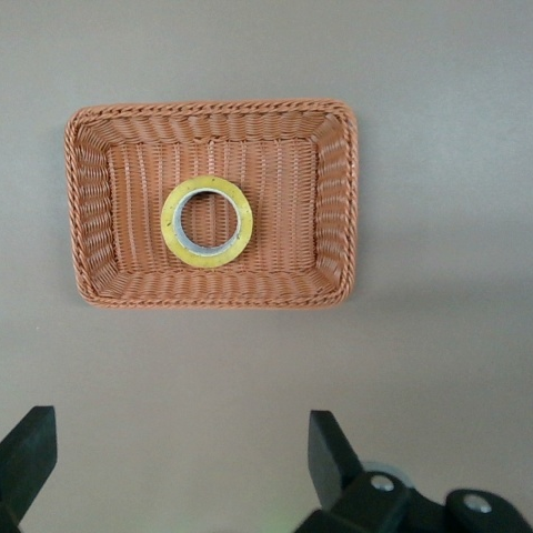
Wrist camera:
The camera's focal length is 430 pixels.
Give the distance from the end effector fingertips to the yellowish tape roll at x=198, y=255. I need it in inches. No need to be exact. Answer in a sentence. Measured from the fingertips, the yellowish tape roll at x=198, y=255 is 15 inches away.
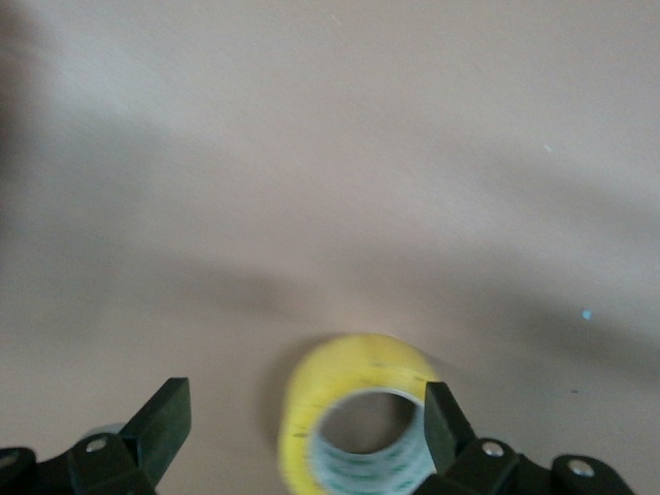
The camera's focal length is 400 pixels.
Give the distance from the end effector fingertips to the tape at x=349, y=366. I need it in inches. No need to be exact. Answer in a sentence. Measured from the fingertips, the tape at x=349, y=366 is 3 inches away.
